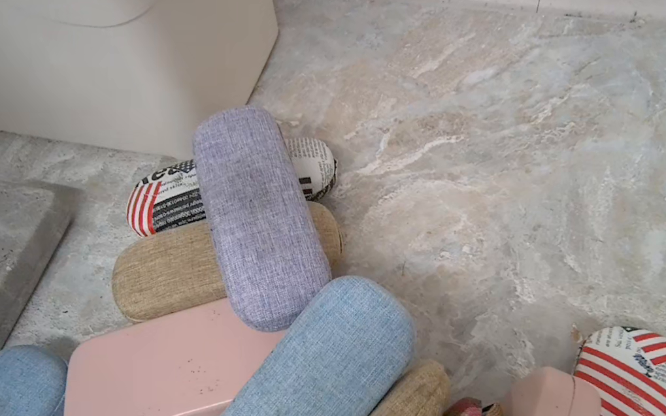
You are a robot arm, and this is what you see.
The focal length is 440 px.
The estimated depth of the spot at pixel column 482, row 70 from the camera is 415 millimetres.
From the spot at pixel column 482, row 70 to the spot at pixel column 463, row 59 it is 23 millimetres.
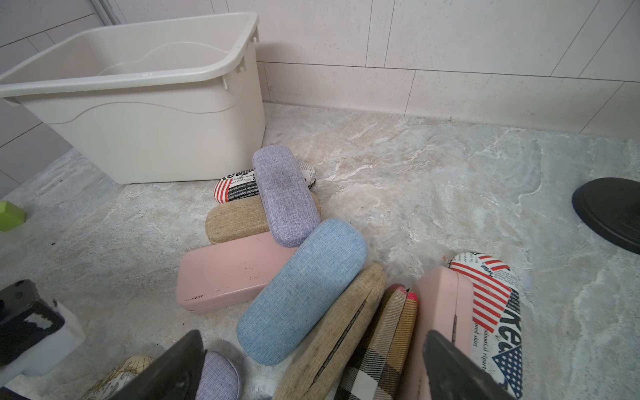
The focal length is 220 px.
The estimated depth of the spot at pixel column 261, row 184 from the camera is 287 millimetres.
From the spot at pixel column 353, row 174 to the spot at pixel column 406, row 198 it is 94 millimetres.
